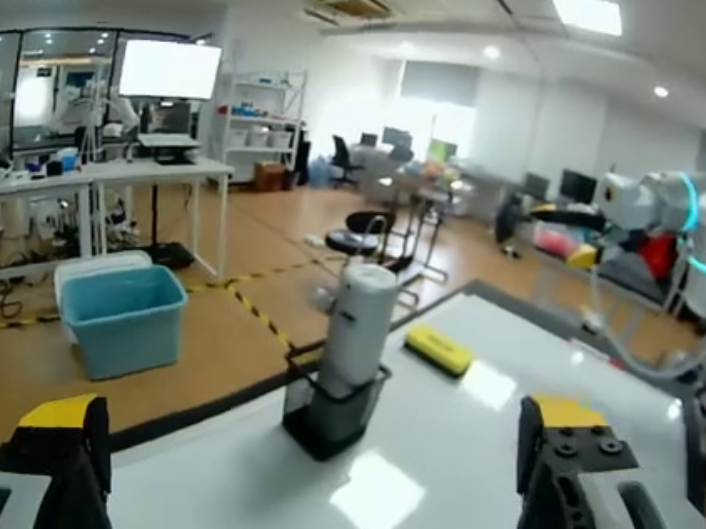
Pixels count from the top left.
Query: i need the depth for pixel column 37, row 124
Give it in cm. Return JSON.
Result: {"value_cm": 327.2}
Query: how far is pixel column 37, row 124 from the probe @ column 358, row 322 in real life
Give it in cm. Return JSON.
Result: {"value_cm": 579.6}
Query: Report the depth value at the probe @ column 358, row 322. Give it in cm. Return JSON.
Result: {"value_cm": 27.7}
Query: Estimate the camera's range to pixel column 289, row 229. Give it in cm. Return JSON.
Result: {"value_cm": 334.2}
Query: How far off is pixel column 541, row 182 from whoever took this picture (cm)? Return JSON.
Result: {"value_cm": 424.6}
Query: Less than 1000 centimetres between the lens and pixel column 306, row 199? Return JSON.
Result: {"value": true}
